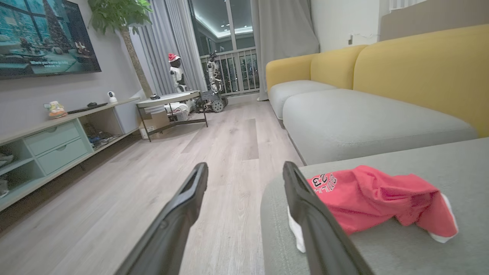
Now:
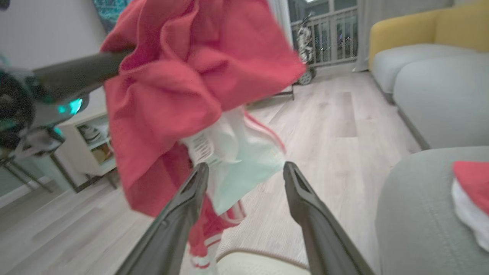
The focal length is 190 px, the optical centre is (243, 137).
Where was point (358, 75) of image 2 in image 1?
[261, 103]
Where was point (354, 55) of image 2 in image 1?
[257, 87]
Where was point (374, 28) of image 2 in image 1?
[267, 66]
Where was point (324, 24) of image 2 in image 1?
[230, 59]
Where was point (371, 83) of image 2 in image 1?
[270, 111]
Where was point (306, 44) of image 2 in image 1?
[215, 76]
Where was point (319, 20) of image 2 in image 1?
[225, 55]
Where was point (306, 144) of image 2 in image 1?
[216, 170]
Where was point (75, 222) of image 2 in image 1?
out of view
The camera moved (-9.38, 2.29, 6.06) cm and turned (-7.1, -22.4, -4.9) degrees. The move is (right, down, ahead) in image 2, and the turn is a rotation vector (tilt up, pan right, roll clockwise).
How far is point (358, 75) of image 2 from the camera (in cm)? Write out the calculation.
In image 1: (261, 103)
Lens distortion: small
Without the rotation = (261, 103) rotated by (7.1, 22.4, 4.9) degrees = (350, 77)
Shift in x = 350 - 358 = -8 px, too small to triangulate
Depth by eye ≈ 280.7 cm
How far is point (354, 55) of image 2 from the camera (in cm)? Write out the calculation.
In image 1: (257, 87)
Lens distortion: small
Without the rotation = (257, 87) rotated by (7.1, 22.4, 4.9) degrees = (347, 58)
Shift in x = 347 - 354 = -7 px, too small to triangulate
Depth by eye ≈ 333.4 cm
